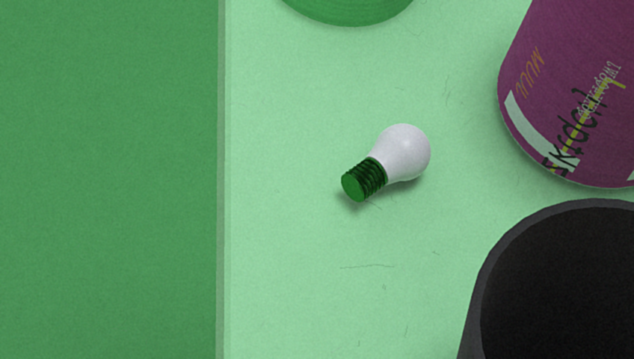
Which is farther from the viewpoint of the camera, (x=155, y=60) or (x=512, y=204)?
(x=155, y=60)

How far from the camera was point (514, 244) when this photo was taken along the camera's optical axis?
42.5cm

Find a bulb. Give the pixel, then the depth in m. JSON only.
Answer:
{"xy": [389, 161], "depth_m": 0.516}

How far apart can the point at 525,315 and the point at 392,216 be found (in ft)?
0.239

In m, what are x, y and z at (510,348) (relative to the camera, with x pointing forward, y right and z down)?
(0.485, 0.063, 0.055)

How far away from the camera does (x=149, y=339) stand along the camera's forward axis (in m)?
1.397

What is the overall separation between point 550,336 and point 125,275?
97.8 cm

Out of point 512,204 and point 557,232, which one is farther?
point 512,204

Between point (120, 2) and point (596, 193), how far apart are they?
1104 millimetres

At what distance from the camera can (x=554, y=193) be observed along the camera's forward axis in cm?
54.1

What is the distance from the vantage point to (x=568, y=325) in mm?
479

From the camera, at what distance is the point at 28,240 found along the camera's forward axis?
1427mm

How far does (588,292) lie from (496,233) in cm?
7.0

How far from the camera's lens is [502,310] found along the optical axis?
0.459 metres

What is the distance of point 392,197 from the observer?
1.734 feet

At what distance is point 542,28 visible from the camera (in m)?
0.505

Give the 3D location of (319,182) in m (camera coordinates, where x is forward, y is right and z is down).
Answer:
(0.526, 0.001, 0.001)

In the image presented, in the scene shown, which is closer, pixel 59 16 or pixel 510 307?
pixel 510 307
